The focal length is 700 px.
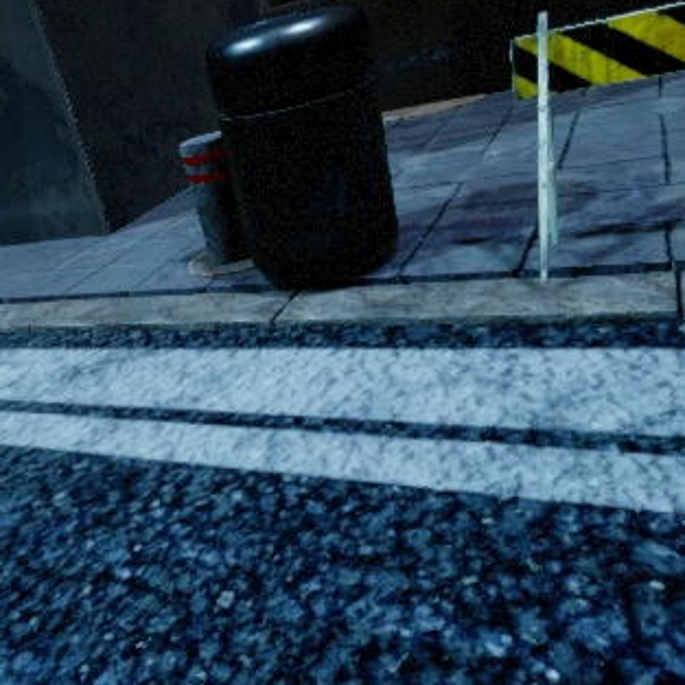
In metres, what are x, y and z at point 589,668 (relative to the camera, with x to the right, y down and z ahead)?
(0.37, 0.50, 1.15)

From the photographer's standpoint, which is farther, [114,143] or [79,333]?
[114,143]

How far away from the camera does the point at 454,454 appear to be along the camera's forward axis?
66.5 inches

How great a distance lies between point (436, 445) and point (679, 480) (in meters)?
0.49

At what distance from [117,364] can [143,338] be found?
9.8 inches

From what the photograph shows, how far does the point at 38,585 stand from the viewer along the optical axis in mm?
1467

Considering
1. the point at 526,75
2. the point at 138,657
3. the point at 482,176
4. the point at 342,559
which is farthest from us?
the point at 482,176

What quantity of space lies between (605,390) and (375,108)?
51.4 inches

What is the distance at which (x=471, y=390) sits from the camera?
1931 millimetres

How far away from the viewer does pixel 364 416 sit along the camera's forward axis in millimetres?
1895

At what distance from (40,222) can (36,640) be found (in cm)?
355

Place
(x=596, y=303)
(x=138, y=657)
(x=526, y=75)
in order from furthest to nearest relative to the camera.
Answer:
1. (x=526, y=75)
2. (x=596, y=303)
3. (x=138, y=657)

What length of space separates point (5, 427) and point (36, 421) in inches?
4.3

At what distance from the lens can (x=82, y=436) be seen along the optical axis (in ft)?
6.70

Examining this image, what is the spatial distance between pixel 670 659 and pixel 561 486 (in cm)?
43

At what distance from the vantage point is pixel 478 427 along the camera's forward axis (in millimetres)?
1772

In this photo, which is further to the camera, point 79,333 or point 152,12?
point 152,12

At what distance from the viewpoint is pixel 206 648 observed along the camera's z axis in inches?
49.5

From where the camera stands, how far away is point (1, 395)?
242 centimetres

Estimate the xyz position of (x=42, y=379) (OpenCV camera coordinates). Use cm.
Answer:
(-113, 14, 248)

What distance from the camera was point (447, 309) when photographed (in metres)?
2.36

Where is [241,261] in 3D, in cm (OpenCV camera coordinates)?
(-46, -36, 308)

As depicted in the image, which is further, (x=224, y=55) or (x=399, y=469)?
(x=224, y=55)
